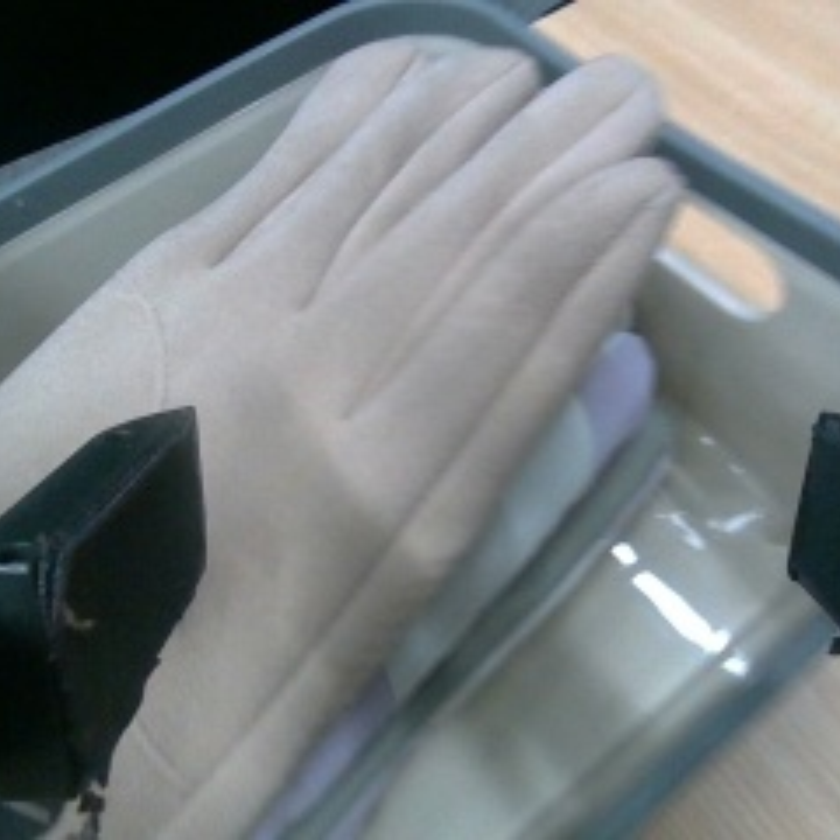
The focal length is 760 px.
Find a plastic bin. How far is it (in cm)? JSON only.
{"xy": [610, 687], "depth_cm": 19.6}
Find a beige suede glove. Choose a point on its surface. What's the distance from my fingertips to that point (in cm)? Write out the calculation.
Where the fingertips would meet: at (482, 463), depth ≈ 11.2 cm
Beige suede glove: at (376, 306), depth ≈ 13.3 cm
Ahead = object depth − fingertip depth = 13.3 − 11.2 = 2.1 cm
Right of the fingertips ≈ -1.7 cm
Down from the fingertips ≈ -2.6 cm
Straight-line distance = √(ahead² + right² + down²) = √(2.1² + (-1.7)² + (-2.6)²) = 3.7 cm
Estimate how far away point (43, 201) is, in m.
0.20
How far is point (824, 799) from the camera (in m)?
0.18
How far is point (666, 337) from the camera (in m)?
0.21
